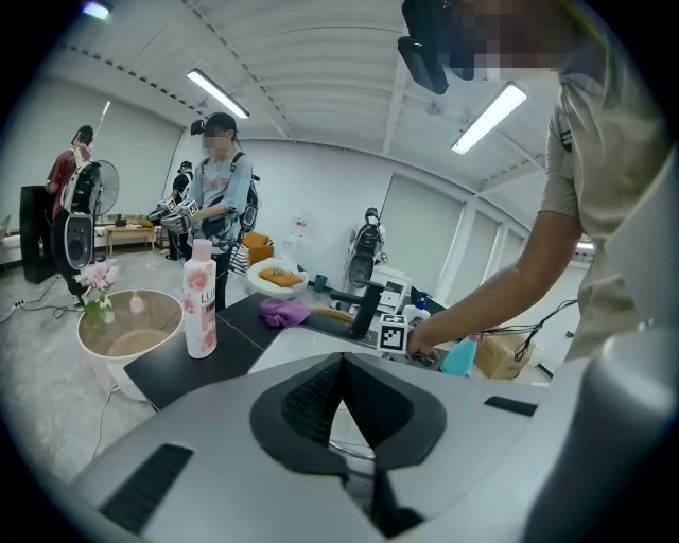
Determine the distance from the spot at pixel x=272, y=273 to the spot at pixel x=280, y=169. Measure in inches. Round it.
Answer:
88 in
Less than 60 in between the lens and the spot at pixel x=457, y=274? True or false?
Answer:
False
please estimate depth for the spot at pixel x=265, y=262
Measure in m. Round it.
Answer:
2.42 m
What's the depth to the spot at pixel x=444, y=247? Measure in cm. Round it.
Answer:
285 cm
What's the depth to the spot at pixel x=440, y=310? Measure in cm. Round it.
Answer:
226 cm
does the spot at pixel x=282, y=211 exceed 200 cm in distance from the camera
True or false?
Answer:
True
